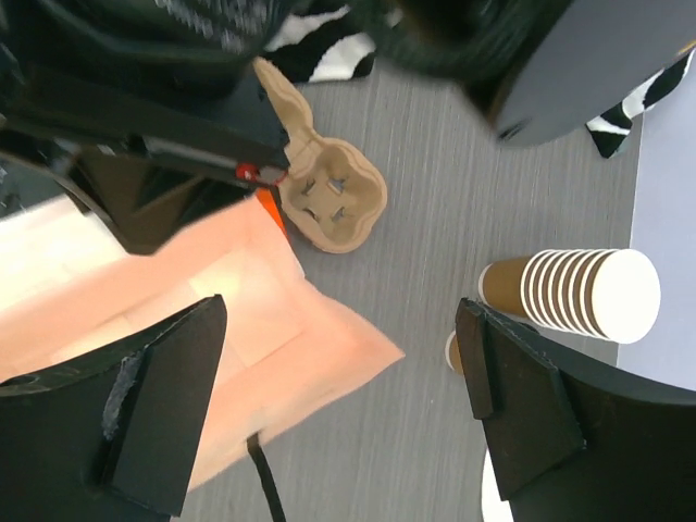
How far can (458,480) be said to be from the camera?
53.8 cm

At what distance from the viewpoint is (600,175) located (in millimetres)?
647

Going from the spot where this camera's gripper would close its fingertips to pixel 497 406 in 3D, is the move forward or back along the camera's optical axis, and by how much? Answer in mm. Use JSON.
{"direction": "back", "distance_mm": 32}

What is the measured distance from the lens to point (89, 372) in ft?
0.266

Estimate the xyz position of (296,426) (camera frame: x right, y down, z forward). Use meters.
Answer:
(-0.058, 0.180, 0.460)

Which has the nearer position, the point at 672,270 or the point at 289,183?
the point at 289,183

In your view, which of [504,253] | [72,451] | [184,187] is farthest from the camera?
[504,253]

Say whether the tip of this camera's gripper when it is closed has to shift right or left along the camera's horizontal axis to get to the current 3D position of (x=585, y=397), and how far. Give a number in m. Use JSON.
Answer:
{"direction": "right", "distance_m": 0.044}

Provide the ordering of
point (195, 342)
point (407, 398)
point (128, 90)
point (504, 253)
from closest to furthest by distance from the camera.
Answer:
point (128, 90) → point (195, 342) → point (407, 398) → point (504, 253)

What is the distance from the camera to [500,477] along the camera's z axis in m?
0.114

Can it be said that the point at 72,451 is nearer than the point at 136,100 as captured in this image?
Yes

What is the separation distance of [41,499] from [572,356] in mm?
104

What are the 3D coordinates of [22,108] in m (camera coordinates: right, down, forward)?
(-0.072, -0.033, 0.093)

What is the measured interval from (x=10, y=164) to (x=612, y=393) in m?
0.459

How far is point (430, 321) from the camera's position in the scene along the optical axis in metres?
0.526

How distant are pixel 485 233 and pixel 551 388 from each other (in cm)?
49.9

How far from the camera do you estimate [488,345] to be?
0.124 meters

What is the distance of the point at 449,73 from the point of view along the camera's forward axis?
61 mm

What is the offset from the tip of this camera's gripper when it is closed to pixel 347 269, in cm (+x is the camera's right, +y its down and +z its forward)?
(0.0, -0.8, 33.6)

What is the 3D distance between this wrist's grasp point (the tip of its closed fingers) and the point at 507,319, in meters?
0.055

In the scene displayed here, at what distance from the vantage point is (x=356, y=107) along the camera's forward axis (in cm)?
49.3

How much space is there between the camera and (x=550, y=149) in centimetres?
60.8

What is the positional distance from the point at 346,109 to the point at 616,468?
18.59 inches

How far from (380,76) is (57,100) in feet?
1.518

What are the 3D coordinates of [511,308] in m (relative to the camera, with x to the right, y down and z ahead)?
(0.190, 0.056, 0.499)

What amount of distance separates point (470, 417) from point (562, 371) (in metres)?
0.509
